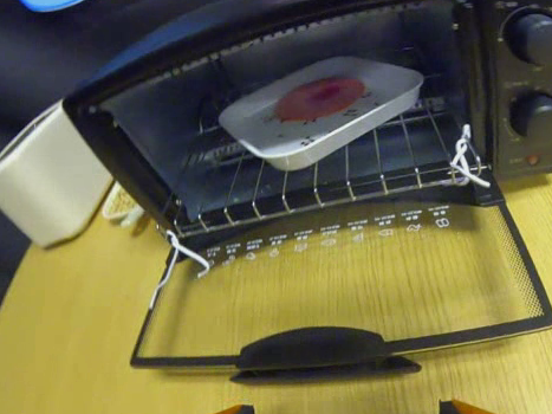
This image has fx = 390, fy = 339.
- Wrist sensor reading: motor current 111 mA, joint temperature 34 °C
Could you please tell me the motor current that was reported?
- It was 111 mA.
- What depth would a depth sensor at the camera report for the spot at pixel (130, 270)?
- 372 mm
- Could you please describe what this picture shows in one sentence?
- A black toaster oven stands on a wooden-looking surface with its glass door open, and a white tray holding a round red item sits on the wire rack inside.
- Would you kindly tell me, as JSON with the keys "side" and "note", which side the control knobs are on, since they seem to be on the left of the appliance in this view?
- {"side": "right", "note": "The control knobs are on the right of the appliance in this view, not the left."}
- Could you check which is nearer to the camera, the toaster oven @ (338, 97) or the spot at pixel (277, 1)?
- the spot at pixel (277, 1)
